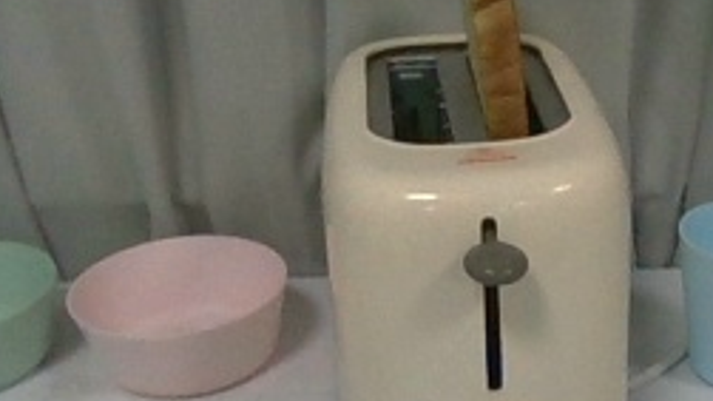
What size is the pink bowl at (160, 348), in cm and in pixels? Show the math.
Physical span ≈ 11.0 cm
Edges: (72, 317), (279, 317)
Apparent span = 279 - 72 = 207 px
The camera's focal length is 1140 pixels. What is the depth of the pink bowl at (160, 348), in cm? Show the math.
Depth = focal length * physical span / apparent span = 1140 * 11.0 / 207 = 60.6 cm
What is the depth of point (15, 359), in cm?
61.0
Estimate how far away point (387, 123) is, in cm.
50.0
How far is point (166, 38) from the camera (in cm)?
61.8
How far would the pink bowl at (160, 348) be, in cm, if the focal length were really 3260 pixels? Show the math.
Depth = focal length * physical span / apparent span = 3260 * 11.0 / 207 = 173.2 cm
